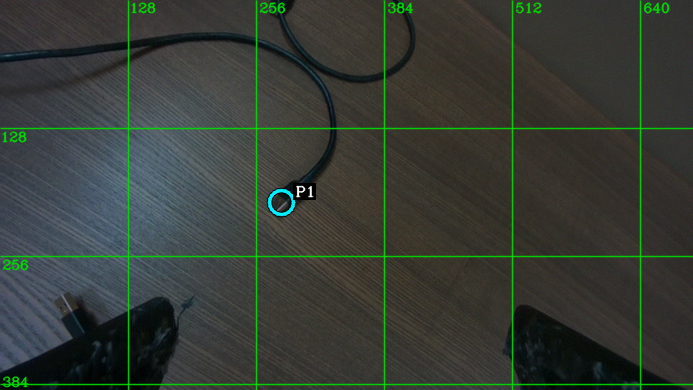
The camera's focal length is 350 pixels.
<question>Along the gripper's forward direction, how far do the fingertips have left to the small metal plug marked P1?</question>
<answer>0.183 m</answer>
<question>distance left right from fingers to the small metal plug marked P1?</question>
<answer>Left: 0.053 m</answer>
